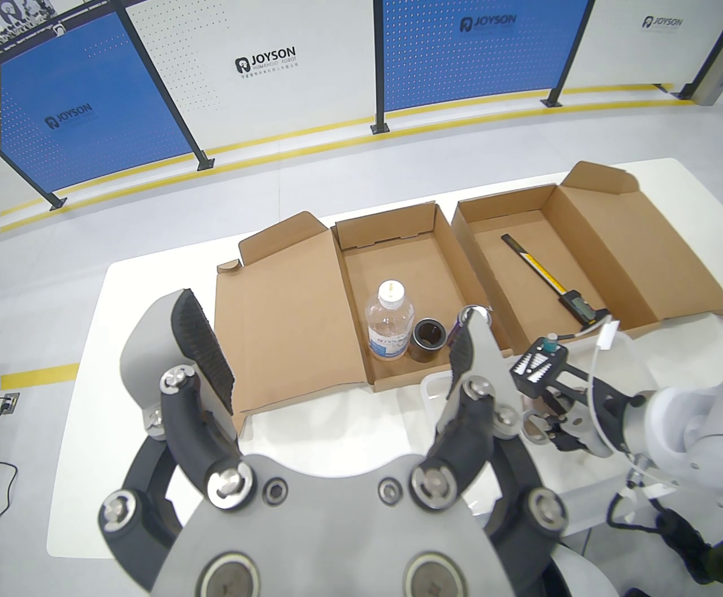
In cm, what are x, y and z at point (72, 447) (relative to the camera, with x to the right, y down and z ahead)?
(-49.2, 26.5, 45.0)

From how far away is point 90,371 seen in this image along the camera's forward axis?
520mm

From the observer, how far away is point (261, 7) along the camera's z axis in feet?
4.841

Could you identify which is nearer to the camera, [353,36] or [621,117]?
[353,36]

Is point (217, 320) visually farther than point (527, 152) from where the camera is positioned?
No

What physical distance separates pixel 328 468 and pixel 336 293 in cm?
27.1

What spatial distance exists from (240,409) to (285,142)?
2.383 meters

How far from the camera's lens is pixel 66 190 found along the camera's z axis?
7.502 feet

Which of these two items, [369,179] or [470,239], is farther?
[369,179]

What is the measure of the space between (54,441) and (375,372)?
1.781m

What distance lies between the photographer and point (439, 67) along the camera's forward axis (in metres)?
1.895

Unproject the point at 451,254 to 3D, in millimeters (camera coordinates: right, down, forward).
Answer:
(208, -91, 512)

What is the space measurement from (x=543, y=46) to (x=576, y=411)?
111.22 inches

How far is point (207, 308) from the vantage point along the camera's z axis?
0.555 meters

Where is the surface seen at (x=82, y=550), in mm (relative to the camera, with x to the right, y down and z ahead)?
(-415, 397, 371)

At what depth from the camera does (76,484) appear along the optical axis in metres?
0.419

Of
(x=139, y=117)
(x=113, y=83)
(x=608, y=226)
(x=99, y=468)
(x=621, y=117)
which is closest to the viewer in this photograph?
(x=99, y=468)

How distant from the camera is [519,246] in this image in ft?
1.745

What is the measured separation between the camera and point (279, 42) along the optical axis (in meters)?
1.645

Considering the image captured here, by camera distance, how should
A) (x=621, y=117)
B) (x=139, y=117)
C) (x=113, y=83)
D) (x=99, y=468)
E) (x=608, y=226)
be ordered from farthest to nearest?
1. (x=621, y=117)
2. (x=139, y=117)
3. (x=113, y=83)
4. (x=608, y=226)
5. (x=99, y=468)

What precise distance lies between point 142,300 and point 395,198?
1.610 meters

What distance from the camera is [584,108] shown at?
212.3cm

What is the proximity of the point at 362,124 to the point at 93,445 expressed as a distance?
8.377 feet
